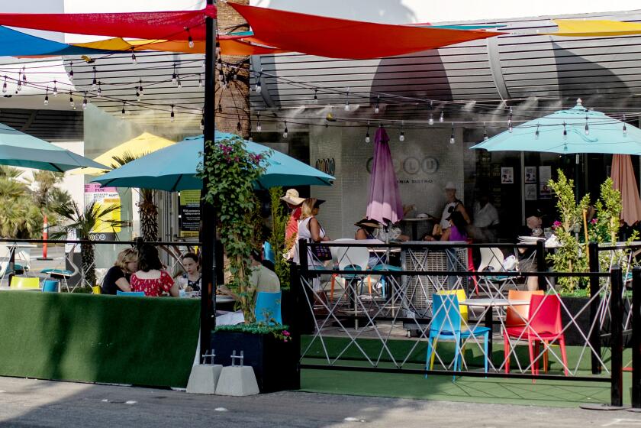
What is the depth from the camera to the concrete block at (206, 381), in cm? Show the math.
Opposite edges: (186, 391), (221, 365)
Actual span across the view ≈ 41.7 cm
Apparent span = sqrt((221 - 186)^2 + (391 - 365)^2) = 44 px
Focal length ≈ 1400 px
Distance = focal length * actual span / apparent span = 1400 * 41.7 / 44 = 1326.8 cm
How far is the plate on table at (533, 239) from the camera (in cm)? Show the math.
Opposite edges: (518, 239), (545, 239)
Actual span across the view ≈ 40.9 cm
Apparent span = 545 - 518 = 27 px
Distance = focal length * actual span / apparent span = 1400 * 40.9 / 27 = 2120.7 cm
